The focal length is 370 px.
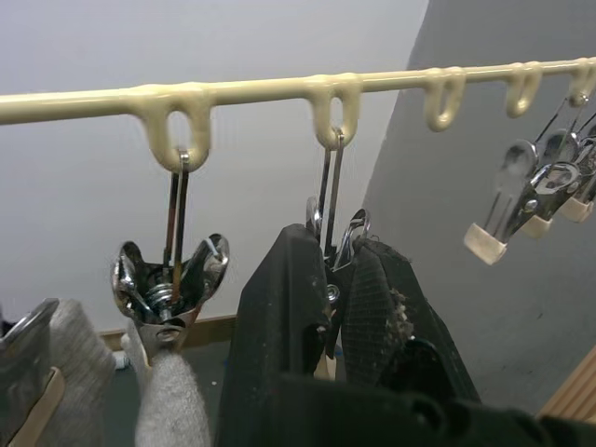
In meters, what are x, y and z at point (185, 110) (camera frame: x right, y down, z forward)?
(-0.030, -0.031, 0.100)

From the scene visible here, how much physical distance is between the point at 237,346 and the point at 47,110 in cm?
6.5

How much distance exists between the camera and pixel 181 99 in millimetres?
97

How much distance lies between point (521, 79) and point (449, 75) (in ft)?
0.142

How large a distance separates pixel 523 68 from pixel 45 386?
22.4 cm

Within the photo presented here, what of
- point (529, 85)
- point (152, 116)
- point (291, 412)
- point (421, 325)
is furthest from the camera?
point (529, 85)

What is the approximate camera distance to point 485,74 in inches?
5.73

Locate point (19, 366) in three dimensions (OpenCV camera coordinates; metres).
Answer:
(-0.097, 0.050, 0.127)

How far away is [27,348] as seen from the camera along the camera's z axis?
0.424 feet

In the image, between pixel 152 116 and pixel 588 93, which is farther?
pixel 588 93

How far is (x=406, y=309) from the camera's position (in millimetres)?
69

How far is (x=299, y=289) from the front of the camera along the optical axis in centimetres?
7.0

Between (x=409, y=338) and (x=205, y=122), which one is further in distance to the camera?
(x=205, y=122)

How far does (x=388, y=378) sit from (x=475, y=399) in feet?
0.048

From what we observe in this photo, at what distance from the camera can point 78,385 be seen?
0.493 ft

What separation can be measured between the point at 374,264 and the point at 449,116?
98mm

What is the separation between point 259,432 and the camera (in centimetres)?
5.0

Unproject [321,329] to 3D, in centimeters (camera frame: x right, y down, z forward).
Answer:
(0.4, 1.9, 6.5)

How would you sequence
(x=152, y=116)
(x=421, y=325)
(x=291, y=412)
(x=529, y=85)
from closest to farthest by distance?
(x=291, y=412), (x=421, y=325), (x=152, y=116), (x=529, y=85)

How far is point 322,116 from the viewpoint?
0.114 meters

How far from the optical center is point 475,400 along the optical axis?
0.061 meters

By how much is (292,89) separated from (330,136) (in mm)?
20
